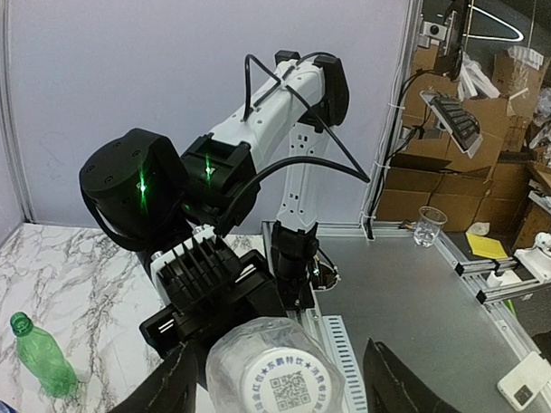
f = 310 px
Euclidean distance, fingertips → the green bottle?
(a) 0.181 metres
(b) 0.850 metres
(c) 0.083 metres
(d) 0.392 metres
(d) 0.392 metres
